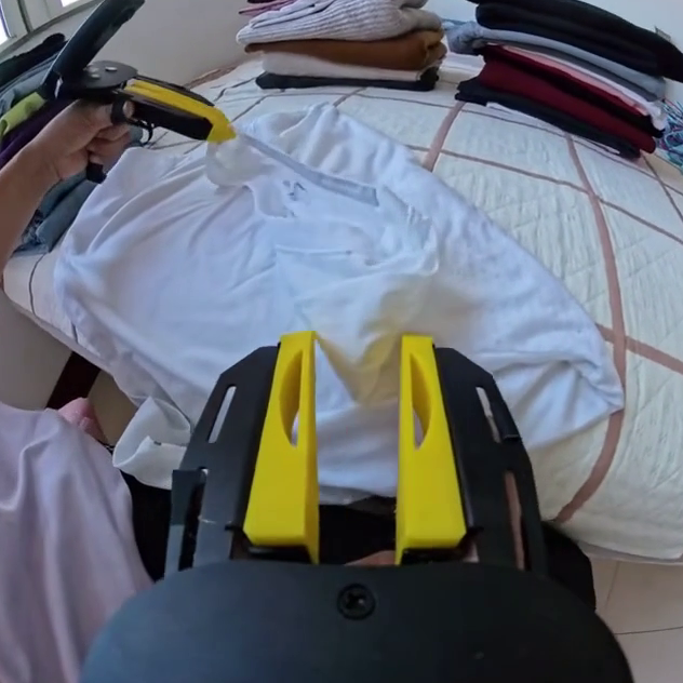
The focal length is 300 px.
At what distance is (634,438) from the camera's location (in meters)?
0.14

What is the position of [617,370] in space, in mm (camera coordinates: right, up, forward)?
(194, -15, 159)

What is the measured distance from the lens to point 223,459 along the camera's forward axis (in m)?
0.07

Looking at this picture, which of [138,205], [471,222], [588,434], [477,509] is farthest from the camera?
[138,205]

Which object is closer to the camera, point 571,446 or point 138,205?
point 571,446

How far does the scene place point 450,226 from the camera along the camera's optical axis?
21.7 cm

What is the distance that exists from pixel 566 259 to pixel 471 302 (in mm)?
112

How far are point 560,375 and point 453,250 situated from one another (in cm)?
11.4

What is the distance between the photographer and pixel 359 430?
0.18m

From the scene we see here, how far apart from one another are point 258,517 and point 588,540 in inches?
10.88

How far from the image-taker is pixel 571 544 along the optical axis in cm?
16.3

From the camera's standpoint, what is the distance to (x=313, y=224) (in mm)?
249

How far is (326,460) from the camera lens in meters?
0.19

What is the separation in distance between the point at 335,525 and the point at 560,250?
0.29 m

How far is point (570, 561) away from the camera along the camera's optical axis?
0.15m

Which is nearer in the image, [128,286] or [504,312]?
[504,312]

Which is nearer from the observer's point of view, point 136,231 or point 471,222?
point 471,222

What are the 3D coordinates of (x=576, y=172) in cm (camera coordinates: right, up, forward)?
(28.6, 22.3, 27.9)

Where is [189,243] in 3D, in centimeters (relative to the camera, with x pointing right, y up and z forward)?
(-14.5, 9.5, 26.7)

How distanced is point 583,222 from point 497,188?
0.09 m

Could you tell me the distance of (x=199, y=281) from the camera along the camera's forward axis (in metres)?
0.25

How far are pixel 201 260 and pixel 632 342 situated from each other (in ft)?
1.19

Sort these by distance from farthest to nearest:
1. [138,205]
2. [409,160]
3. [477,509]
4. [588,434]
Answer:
[138,205] > [409,160] > [588,434] > [477,509]
